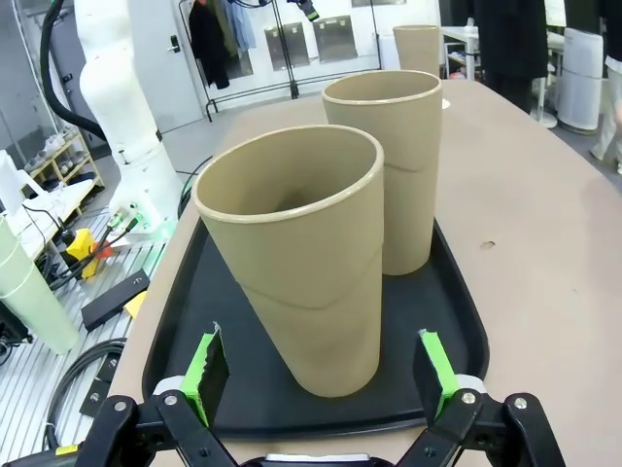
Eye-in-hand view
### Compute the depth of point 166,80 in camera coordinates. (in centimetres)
358.2 centimetres.

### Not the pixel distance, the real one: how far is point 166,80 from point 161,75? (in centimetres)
8.7 centimetres.

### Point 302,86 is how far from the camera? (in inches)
160.2 inches.

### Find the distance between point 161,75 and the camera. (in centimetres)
353.5 centimetres.

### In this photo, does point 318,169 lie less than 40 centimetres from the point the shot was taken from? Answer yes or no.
Yes.

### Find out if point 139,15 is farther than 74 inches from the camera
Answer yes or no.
Yes.

